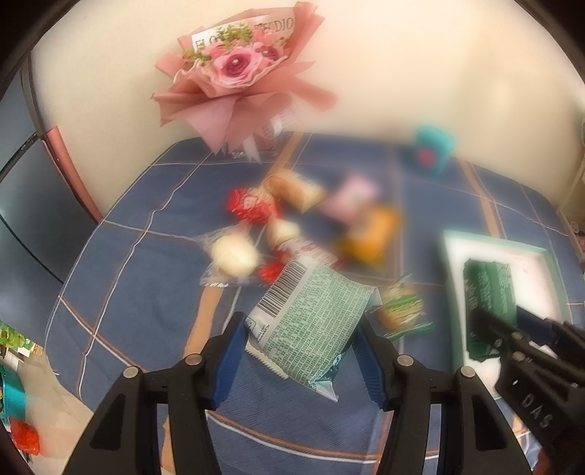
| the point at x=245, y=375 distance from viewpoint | 212 mm |
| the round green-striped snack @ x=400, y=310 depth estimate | 220 mm |
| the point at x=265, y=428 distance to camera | 178 mm |
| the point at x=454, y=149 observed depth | 422 mm |
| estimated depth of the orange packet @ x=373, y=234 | 253 mm |
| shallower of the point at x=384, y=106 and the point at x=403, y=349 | the point at x=403, y=349 |
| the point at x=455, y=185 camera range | 363 mm |
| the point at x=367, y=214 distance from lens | 276 mm |
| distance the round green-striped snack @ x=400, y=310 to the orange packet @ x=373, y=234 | 94 mm |
